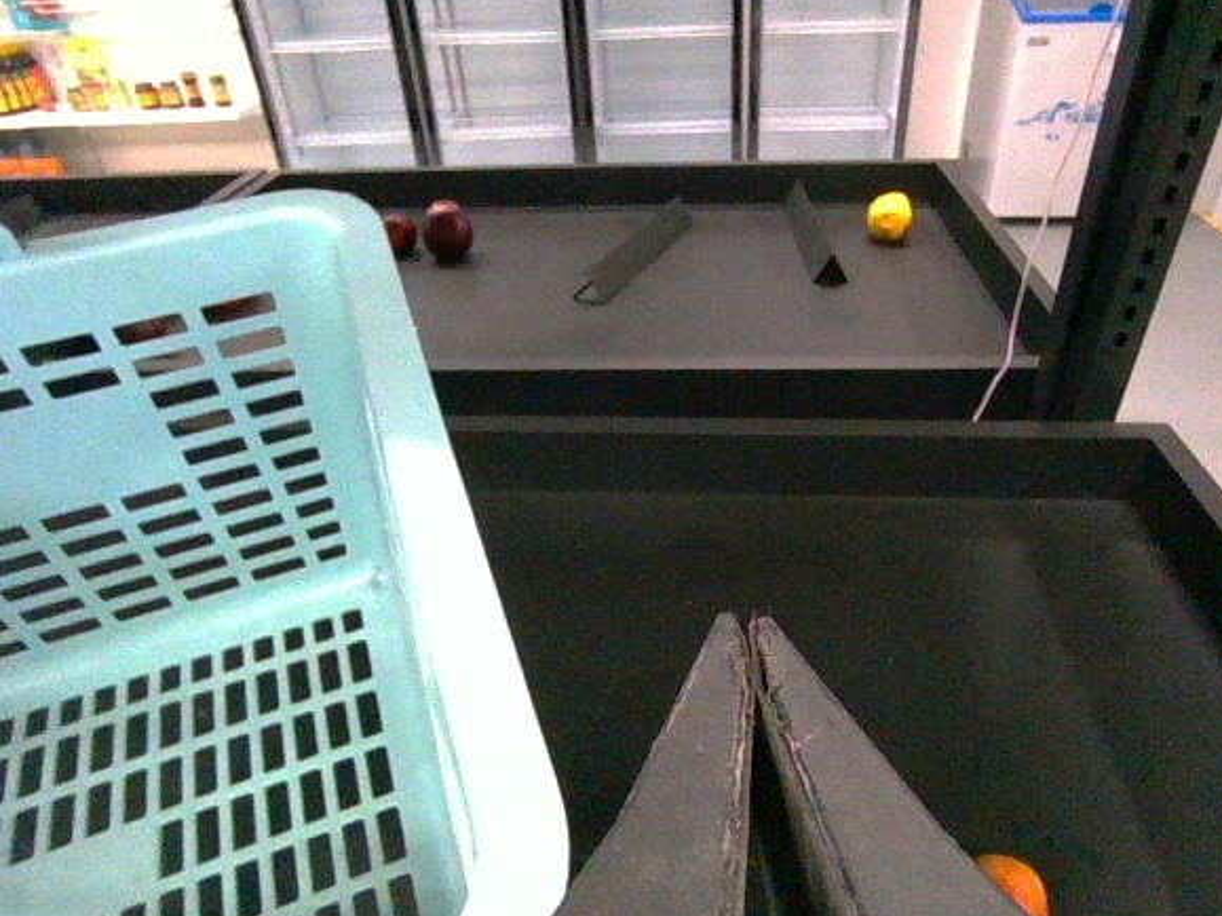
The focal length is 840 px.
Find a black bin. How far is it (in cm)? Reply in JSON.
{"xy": [1182, 579], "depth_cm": 66.4}
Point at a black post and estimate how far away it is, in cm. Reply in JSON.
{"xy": [1151, 155], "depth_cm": 59.5}
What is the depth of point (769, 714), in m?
0.081
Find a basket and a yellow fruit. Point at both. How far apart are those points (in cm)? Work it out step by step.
Basket: pixel (212, 579), depth ≈ 35.9 cm
Yellow fruit: pixel (889, 216), depth ≈ 122.6 cm
Difference across the image ≈ 65.4 cm
Depth difference = 122.6 - 35.9 = 86.7 cm
Straight-line distance = √(difference across the image² + depth difference²) = √(65.4² + 86.7²) = 108.6 cm
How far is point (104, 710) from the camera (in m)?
0.355
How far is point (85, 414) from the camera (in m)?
0.287
